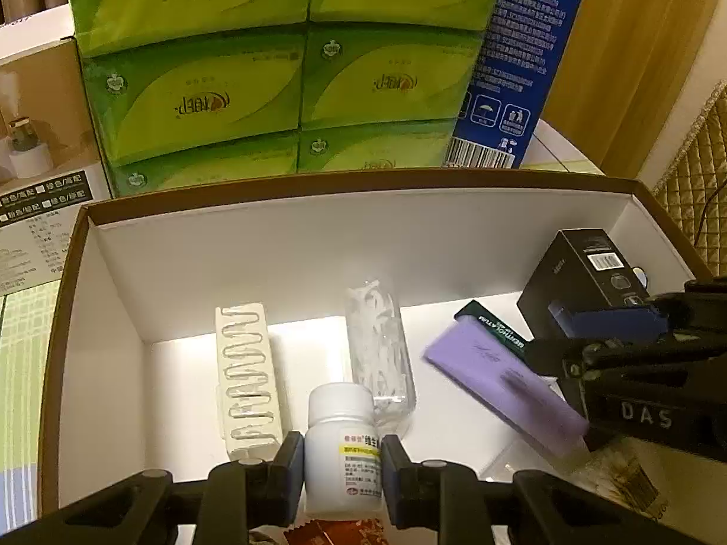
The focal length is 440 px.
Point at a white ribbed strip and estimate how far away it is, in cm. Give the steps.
Position in the image: (247, 387)
Endpoints: (218, 387), (276, 379)
Size in pixels = √((276 − 218)² + (387 − 379)²) = 59 px
Real size ≈ 2.9 cm
Depth = focal length × real size / size in pixels = 440 × 2.9 / 59 = 21.6 cm
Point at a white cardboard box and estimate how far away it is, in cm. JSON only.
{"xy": [353, 182], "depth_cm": 20.5}
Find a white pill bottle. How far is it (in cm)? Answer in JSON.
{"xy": [342, 422], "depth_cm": 14.5}
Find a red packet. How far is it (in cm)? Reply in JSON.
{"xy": [347, 542], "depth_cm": 20.3}
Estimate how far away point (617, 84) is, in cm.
53.5
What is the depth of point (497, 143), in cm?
35.4
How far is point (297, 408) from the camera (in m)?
0.26
